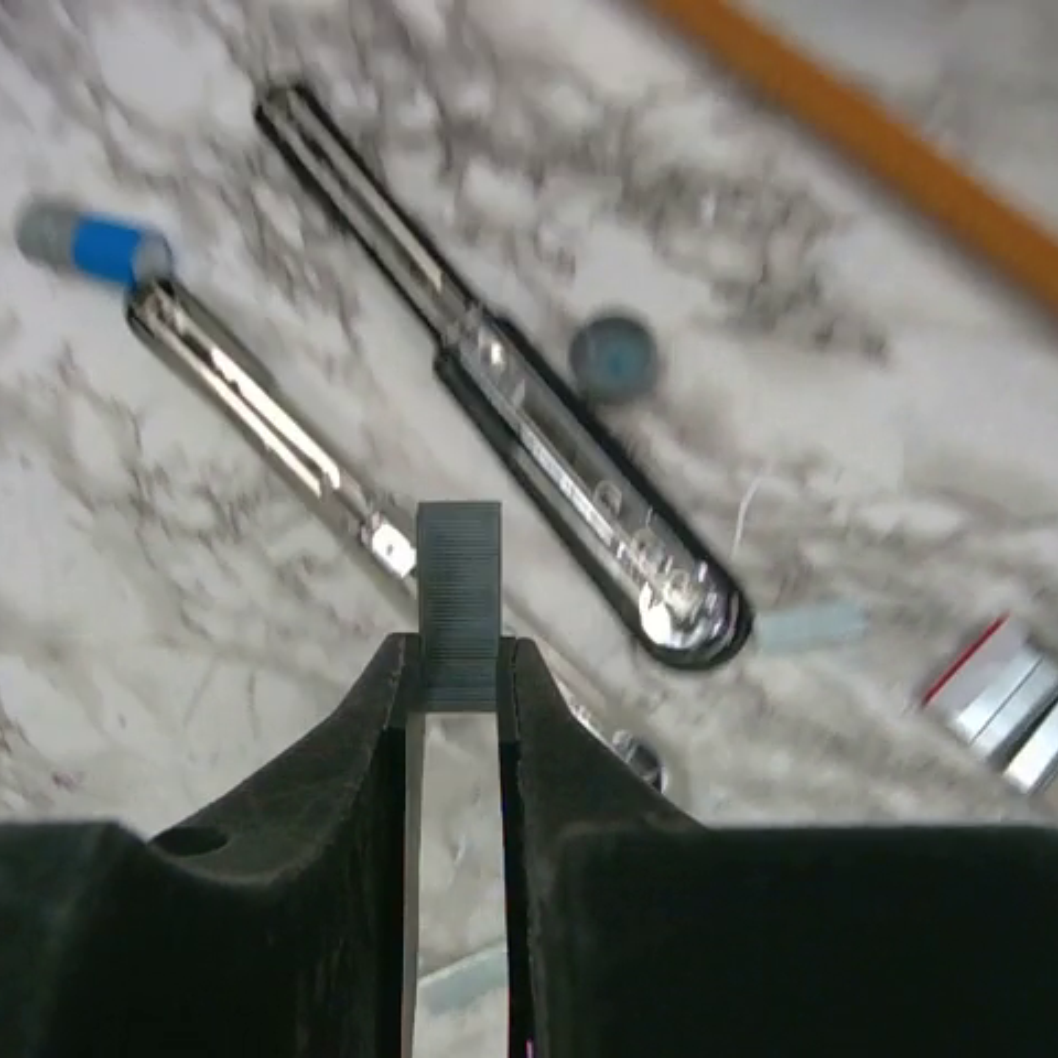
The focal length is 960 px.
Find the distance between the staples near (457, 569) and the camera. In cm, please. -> 14.5
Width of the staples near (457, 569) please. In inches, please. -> 0.5
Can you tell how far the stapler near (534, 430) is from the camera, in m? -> 0.341
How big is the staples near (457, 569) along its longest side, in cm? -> 3.2
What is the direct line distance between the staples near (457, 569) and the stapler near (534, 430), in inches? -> 7.9
